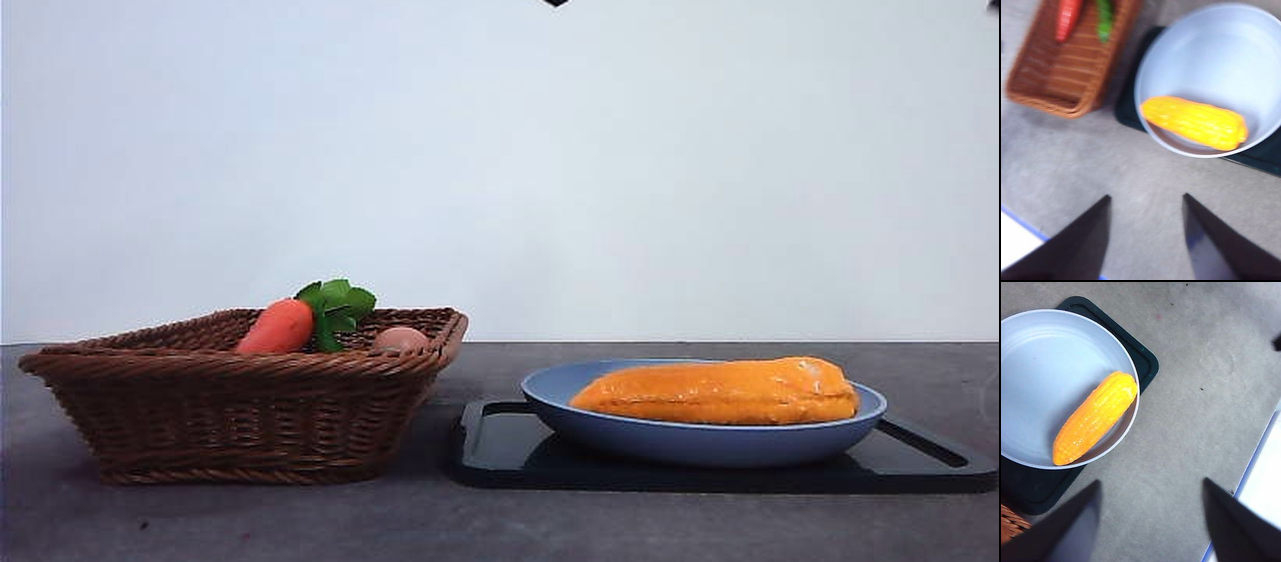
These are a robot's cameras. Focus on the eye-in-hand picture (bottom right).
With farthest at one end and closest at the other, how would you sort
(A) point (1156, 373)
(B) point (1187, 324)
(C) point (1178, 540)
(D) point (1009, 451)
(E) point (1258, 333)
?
1. (E) point (1258, 333)
2. (B) point (1187, 324)
3. (A) point (1156, 373)
4. (C) point (1178, 540)
5. (D) point (1009, 451)

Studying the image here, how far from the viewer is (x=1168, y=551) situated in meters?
0.349

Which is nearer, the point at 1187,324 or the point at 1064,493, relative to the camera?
the point at 1064,493

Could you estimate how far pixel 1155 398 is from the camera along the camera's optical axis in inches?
15.59

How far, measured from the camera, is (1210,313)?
46.2 centimetres

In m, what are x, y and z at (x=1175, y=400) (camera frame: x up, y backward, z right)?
(0.034, -0.404, 0.052)

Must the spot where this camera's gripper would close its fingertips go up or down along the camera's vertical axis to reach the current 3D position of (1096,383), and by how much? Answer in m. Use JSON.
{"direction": "up", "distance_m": 0.083}

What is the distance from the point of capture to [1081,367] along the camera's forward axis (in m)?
0.368

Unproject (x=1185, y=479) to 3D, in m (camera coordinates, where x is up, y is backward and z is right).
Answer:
(-0.083, -0.378, 0.063)

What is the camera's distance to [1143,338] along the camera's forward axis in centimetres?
41.4

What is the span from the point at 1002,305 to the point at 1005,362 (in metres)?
0.090

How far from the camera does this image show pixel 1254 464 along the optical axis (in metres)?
0.412

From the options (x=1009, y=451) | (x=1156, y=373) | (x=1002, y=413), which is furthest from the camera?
(x=1156, y=373)

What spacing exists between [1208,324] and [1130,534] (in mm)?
358

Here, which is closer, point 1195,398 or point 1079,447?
point 1079,447

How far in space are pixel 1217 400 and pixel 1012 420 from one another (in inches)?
11.66

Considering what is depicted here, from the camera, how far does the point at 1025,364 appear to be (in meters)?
0.347

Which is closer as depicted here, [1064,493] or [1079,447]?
[1079,447]

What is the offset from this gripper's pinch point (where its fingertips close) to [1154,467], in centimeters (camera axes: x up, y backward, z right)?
(-3.4, -24.7, 1.3)

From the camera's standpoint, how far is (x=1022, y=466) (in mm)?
320

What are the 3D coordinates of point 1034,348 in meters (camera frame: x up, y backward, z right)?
(0.097, -0.355, -0.139)

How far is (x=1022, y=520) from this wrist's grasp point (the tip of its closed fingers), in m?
0.192

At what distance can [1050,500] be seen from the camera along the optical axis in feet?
1.045

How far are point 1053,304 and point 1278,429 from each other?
40.3cm

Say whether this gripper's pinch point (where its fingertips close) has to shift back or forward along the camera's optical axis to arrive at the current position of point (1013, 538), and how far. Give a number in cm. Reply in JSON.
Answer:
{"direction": "back", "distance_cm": 4.5}

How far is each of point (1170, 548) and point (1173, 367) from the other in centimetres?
26.2

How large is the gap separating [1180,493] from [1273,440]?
18.8cm
